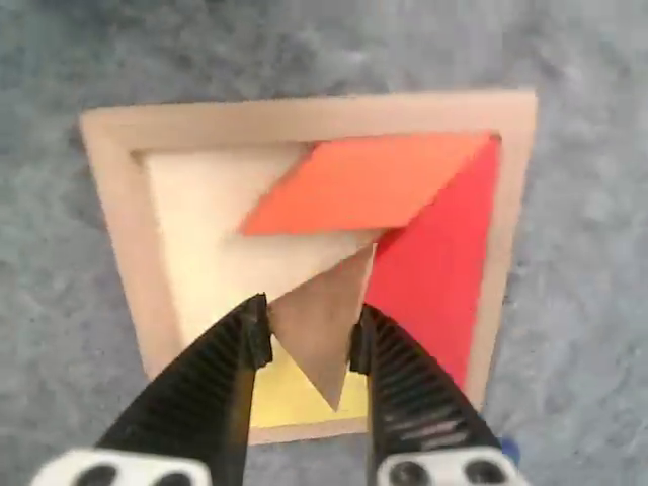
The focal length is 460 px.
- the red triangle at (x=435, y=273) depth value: 14.5 cm
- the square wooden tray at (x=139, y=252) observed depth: 13.0 cm
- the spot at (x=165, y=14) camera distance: 11.3 cm
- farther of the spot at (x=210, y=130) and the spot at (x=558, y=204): The spot at (x=558, y=204)
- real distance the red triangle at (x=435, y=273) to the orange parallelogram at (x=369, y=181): 3.9 cm
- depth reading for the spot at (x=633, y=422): 20.6 cm
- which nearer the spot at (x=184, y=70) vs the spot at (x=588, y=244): The spot at (x=184, y=70)
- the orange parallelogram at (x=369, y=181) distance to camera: 13.0 cm
